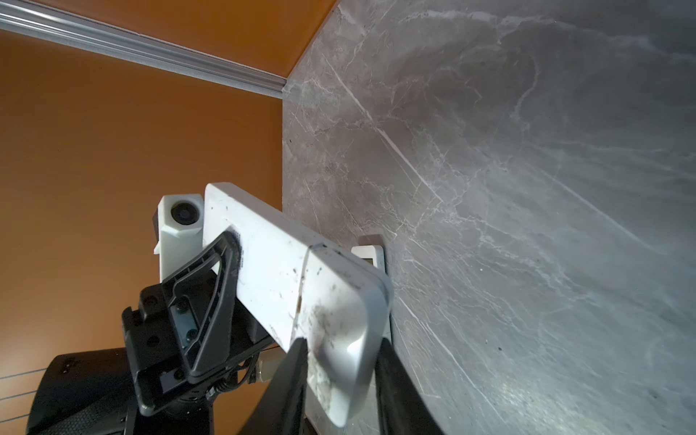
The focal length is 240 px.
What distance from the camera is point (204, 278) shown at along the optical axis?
16.9cm

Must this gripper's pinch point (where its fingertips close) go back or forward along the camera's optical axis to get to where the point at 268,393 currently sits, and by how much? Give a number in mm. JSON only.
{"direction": "back", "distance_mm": 27}

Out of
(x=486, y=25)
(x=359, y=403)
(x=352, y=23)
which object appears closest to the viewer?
(x=359, y=403)

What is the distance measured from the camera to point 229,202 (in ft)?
0.467

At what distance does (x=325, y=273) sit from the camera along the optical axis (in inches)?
3.62

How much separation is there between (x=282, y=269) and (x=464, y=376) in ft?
0.649

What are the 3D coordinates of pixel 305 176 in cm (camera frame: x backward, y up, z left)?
(-52.6, 6.9, 7.5)

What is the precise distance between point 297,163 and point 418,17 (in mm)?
368

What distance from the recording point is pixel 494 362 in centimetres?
18.8

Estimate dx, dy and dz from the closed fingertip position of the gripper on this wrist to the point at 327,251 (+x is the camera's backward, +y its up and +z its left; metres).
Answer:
(-0.005, 0.035, 0.004)

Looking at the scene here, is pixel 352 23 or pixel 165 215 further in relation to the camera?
pixel 352 23

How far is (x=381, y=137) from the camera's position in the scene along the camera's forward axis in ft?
1.017

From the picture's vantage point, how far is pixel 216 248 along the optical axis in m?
0.146

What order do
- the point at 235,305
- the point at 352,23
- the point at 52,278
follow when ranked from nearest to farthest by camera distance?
the point at 235,305, the point at 352,23, the point at 52,278

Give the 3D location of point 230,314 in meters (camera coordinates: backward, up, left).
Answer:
(-0.146, -0.058, 0.066)

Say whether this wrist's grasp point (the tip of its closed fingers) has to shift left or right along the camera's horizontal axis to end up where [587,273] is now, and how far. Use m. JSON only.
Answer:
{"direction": "right", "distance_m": 0.148}

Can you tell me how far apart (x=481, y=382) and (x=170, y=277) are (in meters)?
0.248

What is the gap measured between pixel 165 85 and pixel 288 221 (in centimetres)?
66.6

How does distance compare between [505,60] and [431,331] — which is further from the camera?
[431,331]

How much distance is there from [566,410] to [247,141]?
710mm

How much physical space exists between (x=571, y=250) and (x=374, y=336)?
0.493 feet

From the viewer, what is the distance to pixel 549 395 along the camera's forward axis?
0.160 metres

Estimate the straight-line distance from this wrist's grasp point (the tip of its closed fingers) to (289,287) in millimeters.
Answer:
32

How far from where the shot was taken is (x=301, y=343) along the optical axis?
0.088 metres

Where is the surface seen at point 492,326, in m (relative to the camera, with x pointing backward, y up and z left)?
(-0.191, -0.085, -0.119)

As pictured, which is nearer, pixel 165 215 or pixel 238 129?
pixel 165 215

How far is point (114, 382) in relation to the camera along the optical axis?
18.7 cm
